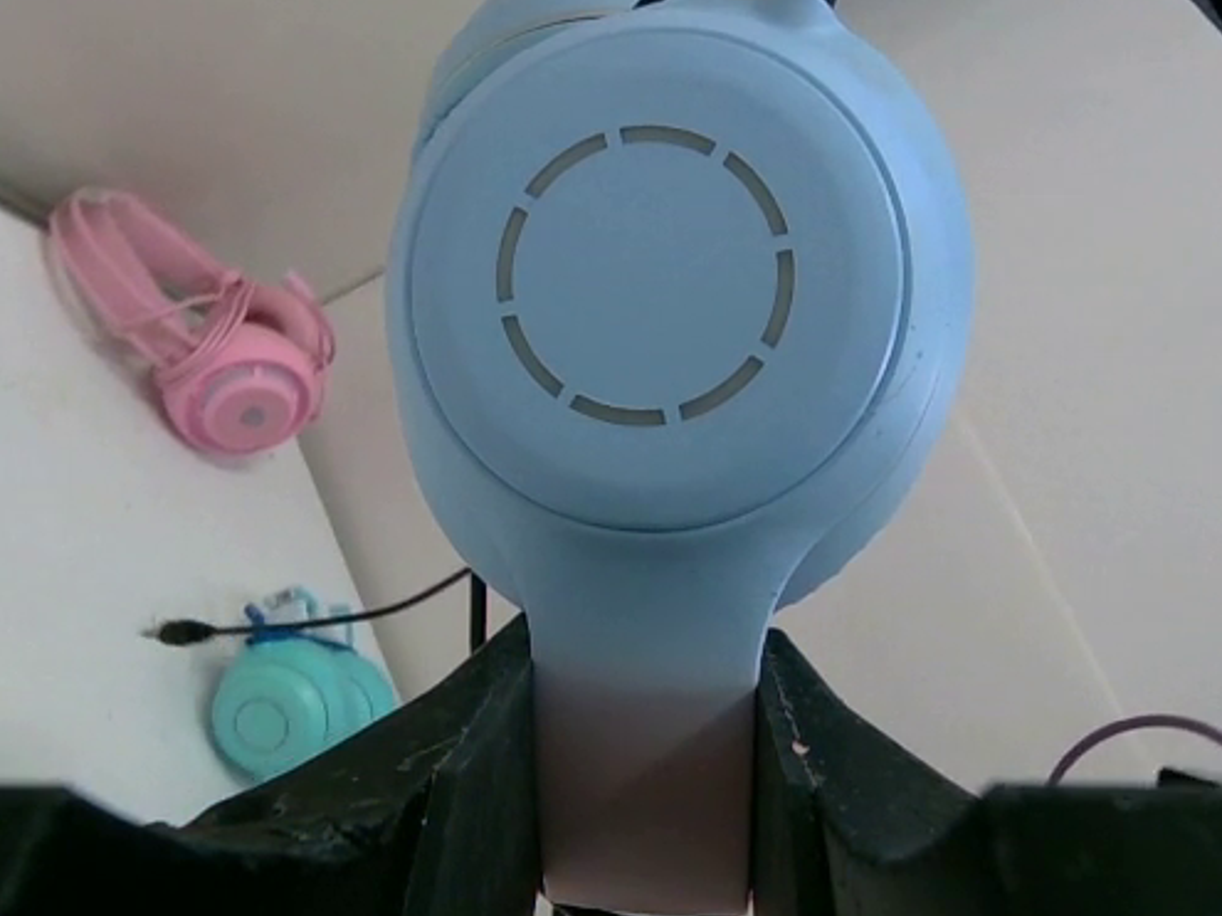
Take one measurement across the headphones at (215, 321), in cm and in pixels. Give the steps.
Real size: about 20.4 cm
Edge pixels: (125, 193), (294, 433)
Size in pixels = sqrt((294 - 125)^2 + (433 - 193)^2) = 294 px
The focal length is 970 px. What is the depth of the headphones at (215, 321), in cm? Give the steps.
Distance from the camera = focal length * real size / size in pixels = 970 * 20.4 / 294 = 67.3 cm
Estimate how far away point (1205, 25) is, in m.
0.813
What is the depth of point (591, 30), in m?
0.107
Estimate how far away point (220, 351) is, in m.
0.667
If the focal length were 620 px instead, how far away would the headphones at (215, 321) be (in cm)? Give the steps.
Distance from the camera = focal length * real size / size in pixels = 620 * 20.4 / 294 = 43.0 cm
